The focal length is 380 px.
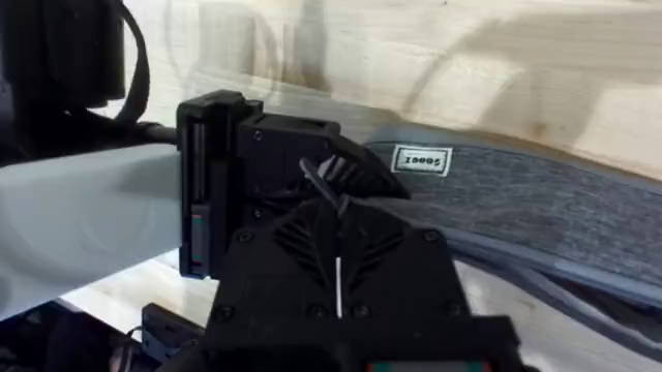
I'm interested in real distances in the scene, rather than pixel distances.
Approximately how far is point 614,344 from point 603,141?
5.71 inches

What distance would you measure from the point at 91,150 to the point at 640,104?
320mm

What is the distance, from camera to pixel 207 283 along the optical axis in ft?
1.348

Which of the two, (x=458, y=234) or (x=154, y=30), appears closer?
(x=458, y=234)

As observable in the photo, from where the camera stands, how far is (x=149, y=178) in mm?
181

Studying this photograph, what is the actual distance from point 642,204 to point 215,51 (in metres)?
0.328

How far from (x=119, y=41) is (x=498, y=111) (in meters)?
0.240

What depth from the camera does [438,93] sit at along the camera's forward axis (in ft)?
0.892

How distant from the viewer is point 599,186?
20.4cm

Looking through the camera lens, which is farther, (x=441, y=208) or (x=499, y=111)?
(x=499, y=111)

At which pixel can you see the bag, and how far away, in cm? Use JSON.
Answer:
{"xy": [559, 206], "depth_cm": 19.1}

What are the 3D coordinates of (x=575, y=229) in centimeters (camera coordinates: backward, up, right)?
(-18.2, -2.4, 11.5)

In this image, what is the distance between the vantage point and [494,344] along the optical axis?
9.6cm

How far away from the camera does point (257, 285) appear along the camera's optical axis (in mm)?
124

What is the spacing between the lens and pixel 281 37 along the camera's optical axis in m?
0.309

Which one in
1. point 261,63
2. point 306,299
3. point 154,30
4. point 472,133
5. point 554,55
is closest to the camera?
point 306,299

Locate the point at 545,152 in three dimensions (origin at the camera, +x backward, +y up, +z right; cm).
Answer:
(-25.3, 1.9, 14.1)

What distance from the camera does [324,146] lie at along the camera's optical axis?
0.198 metres
